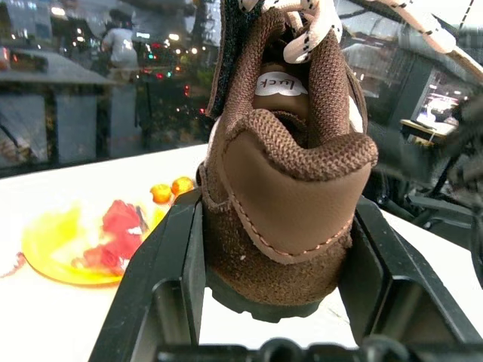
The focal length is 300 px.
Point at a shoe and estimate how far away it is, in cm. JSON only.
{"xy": [284, 173], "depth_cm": 5.9}
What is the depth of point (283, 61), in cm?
8.7
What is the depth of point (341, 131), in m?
0.072
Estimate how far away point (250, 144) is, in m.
0.063
